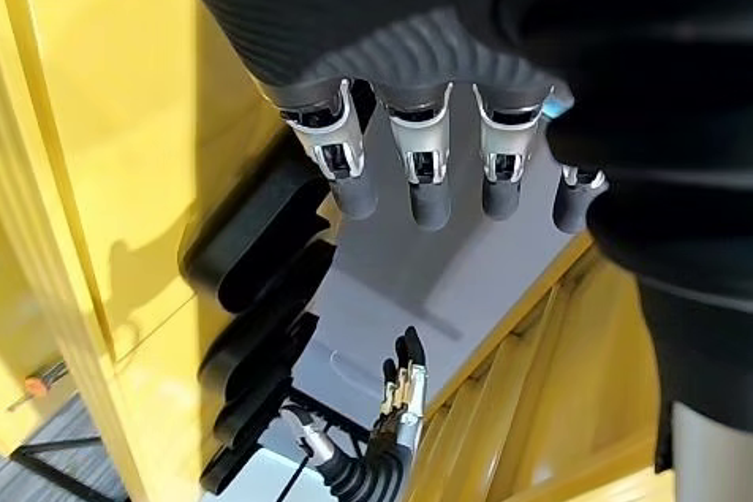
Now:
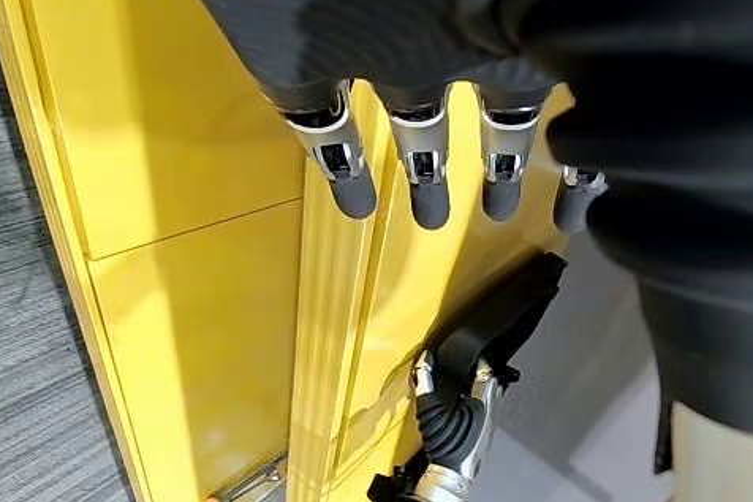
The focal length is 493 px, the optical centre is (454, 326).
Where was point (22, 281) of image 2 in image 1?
out of view
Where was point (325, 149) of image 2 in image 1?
on the gripper
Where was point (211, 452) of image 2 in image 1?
[18, 332]
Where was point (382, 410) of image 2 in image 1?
[160, 298]
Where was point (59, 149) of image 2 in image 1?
out of view
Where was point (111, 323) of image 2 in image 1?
out of view
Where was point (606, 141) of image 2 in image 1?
on the gripper
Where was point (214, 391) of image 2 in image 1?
out of view
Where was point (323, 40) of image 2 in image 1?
on the gripper
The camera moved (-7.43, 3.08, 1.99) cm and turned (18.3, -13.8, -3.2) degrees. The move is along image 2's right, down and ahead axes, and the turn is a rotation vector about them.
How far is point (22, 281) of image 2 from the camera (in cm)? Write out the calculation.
Same point in image 1: out of view, so can't triangulate
Depth by eye ≈ 65.8 cm
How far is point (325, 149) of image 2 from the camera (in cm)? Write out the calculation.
Same point in image 1: it moves with the camera, so can't triangulate
Depth by eye ≈ 13.4 cm
